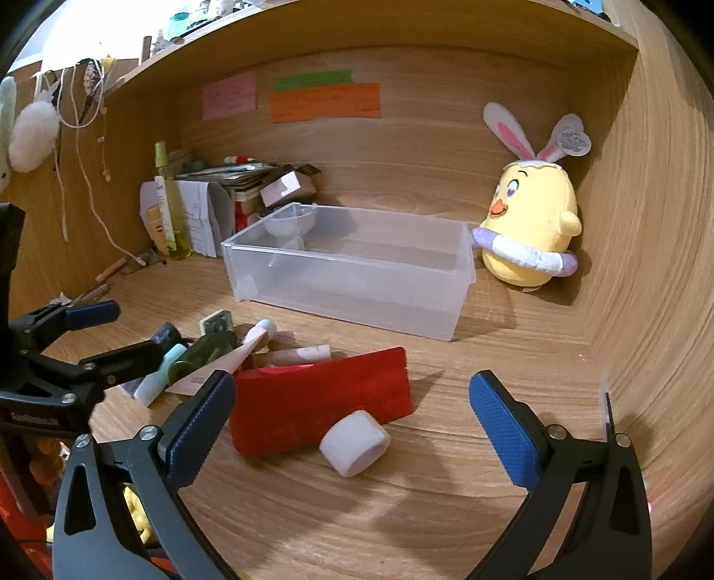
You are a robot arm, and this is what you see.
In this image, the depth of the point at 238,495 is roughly 13.4 cm.
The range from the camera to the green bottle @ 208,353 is 20.0 cm.
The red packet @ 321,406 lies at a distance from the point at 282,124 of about 48.3 cm.
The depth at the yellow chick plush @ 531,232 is 26.6 cm.
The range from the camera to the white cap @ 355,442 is 13.9 cm.
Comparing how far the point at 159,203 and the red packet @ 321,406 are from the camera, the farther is the point at 159,203.
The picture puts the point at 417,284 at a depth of 23.3 cm.
